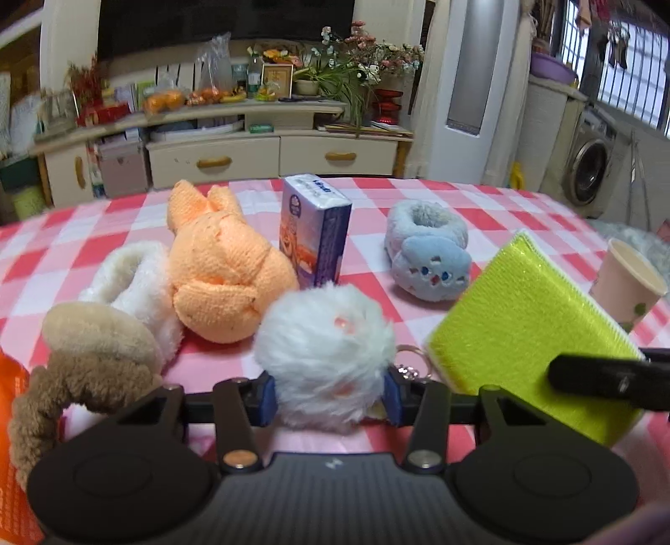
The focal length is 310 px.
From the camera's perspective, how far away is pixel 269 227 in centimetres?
27.1

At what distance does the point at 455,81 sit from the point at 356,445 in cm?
141.3

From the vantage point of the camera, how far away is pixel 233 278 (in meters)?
0.140

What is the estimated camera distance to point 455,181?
1282 mm

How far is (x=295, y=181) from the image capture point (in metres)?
0.175

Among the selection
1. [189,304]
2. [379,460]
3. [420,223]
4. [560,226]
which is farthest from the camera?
[560,226]

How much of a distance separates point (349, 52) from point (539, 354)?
1459 millimetres

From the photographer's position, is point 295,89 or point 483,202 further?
point 295,89

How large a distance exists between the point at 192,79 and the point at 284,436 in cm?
148.3

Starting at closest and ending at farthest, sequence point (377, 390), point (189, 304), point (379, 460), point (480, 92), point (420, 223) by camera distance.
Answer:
point (379, 460) → point (377, 390) → point (189, 304) → point (420, 223) → point (480, 92)

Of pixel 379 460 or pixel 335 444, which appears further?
pixel 335 444

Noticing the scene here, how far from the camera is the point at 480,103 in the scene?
1.046 m

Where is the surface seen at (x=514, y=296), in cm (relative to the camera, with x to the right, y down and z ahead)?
(9.1, 0.1, 13.9)

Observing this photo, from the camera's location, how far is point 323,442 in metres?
0.132

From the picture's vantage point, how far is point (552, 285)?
0.125m

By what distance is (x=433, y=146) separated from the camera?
1.217 m

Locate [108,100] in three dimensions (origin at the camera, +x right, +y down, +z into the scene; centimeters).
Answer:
(-94.6, -80.9, 86.0)

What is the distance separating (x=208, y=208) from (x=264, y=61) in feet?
4.191

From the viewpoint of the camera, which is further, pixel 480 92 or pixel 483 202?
pixel 480 92

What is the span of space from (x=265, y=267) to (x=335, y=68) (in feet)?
4.427

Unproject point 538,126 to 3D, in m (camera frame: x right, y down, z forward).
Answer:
(1.176, -0.957, 1.315)

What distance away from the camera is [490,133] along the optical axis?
1114 mm

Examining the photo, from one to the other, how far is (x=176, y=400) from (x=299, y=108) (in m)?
1.223
